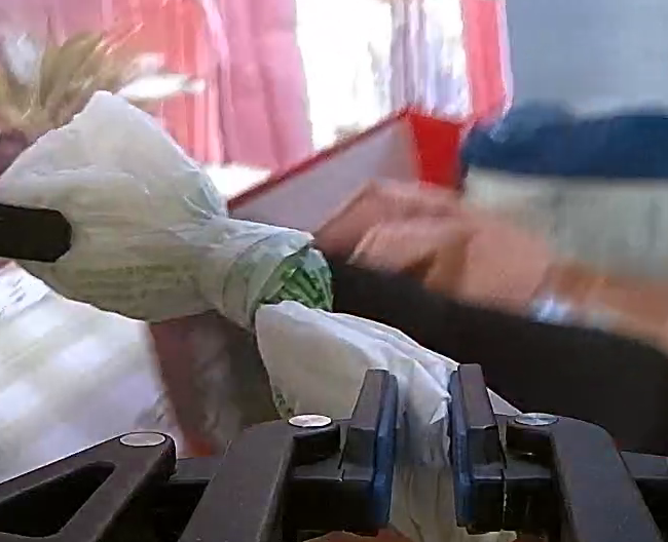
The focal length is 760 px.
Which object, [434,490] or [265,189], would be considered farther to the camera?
[265,189]

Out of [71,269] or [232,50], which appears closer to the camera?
[71,269]

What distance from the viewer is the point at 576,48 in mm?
1916

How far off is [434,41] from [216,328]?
2.447 feet

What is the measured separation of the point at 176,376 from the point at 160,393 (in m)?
0.096

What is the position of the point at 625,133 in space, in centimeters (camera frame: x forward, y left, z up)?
(36.0, -14.5, 6.8)

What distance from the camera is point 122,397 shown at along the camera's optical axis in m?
0.473

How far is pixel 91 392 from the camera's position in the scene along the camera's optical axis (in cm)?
47.9

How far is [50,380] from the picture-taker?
1.616 ft

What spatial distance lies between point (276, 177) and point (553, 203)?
15.2cm

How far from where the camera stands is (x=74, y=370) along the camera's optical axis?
49.9cm

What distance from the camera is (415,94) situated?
0.981m

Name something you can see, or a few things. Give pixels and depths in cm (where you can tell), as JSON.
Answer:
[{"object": "knot", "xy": [292, 279]}, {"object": "bag", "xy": [355, 348], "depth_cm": 14.1}]

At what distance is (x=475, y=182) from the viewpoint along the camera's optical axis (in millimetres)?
423

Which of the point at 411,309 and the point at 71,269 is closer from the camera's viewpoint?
the point at 71,269

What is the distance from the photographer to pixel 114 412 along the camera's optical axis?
0.462 metres

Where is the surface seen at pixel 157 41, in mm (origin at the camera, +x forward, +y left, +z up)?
(693, 171, 213)

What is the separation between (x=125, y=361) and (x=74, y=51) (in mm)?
297
